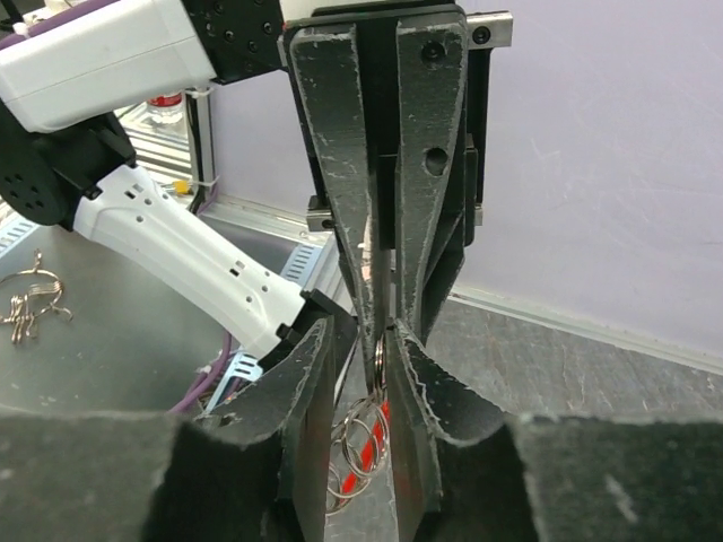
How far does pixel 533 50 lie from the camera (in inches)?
20.83

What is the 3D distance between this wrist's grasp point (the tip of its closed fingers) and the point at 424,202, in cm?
4.7

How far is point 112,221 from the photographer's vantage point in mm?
385

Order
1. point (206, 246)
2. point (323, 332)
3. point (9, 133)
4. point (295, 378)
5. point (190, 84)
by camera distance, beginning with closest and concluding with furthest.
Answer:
point (295, 378), point (323, 332), point (190, 84), point (9, 133), point (206, 246)

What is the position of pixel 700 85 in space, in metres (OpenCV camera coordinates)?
(0.359, -0.197, 0.510)

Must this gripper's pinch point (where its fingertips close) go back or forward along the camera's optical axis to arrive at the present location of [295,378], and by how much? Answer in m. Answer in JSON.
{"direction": "back", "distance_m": 0.054}

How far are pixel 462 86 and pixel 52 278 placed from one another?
2.034 ft

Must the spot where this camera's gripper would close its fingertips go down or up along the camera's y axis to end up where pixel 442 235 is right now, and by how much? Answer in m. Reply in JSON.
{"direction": "up", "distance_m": 0.031}

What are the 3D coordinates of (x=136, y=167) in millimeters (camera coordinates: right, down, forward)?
(-190, -87, 411)

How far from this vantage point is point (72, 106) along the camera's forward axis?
323 mm

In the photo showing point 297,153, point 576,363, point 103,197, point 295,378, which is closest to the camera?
point 295,378

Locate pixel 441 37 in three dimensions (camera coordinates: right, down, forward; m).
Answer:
(0.024, -0.070, 0.145)

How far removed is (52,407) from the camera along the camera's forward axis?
0.491 metres

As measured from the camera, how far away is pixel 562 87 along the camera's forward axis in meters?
0.547

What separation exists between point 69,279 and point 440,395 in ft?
2.130

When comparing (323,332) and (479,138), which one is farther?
(479,138)

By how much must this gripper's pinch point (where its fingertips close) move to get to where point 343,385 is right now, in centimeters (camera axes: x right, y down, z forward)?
(-1.9, 11.0, 39.1)

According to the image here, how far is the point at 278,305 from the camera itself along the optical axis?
0.429 meters

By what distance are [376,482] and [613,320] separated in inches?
18.48

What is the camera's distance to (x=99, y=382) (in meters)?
0.519

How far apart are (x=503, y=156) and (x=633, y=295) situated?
295 millimetres

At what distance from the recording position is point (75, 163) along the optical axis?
1.202ft

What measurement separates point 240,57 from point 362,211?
14.7 centimetres

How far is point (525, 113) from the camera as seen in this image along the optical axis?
0.576m

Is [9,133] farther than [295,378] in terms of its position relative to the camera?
Yes

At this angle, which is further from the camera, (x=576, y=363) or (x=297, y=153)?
(x=297, y=153)

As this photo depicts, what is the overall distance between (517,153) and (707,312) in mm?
374
